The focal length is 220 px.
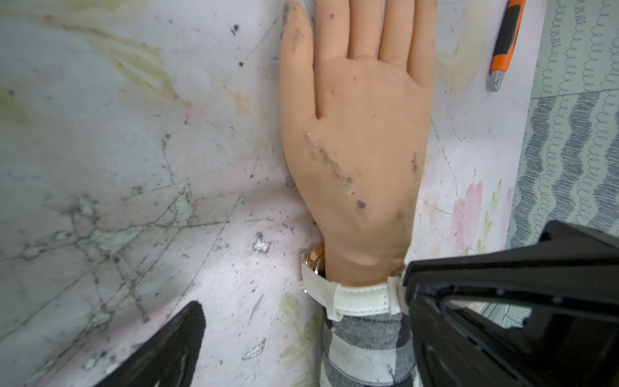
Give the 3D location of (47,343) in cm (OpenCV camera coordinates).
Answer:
(-9.4, 5.0, 7.9)

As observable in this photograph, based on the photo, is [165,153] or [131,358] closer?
[131,358]

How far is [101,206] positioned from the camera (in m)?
0.08

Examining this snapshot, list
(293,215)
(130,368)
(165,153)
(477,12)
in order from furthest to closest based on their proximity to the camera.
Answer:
(477,12)
(293,215)
(165,153)
(130,368)

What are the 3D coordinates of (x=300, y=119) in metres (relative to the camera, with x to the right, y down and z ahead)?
(-0.004, -0.032, 0.103)

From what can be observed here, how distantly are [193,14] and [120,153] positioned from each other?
0.06 meters

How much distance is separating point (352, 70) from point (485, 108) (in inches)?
11.38

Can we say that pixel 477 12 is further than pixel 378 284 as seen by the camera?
Yes

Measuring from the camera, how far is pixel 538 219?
51.5cm

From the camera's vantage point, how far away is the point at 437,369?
0.271 ft

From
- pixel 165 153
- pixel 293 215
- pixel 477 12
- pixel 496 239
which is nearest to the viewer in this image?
pixel 165 153

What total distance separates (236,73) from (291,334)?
0.495ft

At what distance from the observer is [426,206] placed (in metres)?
0.24

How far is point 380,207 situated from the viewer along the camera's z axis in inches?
4.55

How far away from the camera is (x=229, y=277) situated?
0.384 ft

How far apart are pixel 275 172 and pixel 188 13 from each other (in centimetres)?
7.4

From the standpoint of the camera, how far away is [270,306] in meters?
0.14

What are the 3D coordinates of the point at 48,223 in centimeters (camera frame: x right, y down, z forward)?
(-8.9, 1.0, 7.4)

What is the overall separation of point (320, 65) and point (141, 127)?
83mm

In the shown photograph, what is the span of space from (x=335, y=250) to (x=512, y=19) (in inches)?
14.40

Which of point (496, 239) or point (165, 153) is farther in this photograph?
point (496, 239)

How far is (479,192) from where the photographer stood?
0.34m

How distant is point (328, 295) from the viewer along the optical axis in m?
0.12
